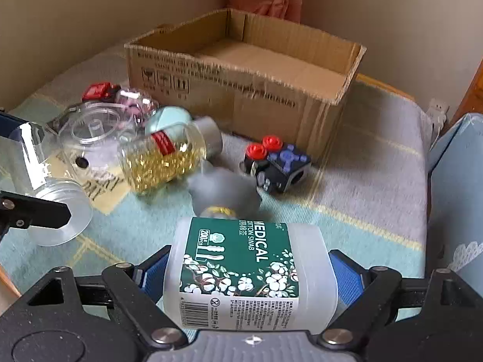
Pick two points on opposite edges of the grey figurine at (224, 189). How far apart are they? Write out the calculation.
Actual size ≈ 5.3 cm
Edge pixels: (188, 188), (257, 191)
Size in the image = √((257 - 188)² + (191 - 188)²) = 69 px
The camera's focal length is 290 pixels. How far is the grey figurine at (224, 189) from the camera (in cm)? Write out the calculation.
Distance = focal length × actual size / size in the image = 290 × 5.3 / 69 = 22.3 cm
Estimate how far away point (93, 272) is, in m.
0.195
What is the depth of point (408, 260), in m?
0.236
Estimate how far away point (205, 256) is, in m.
0.122
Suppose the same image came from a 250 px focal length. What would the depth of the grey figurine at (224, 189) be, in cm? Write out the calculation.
Distance = focal length × actual size / size in the image = 250 × 5.3 / 69 = 19.2 cm
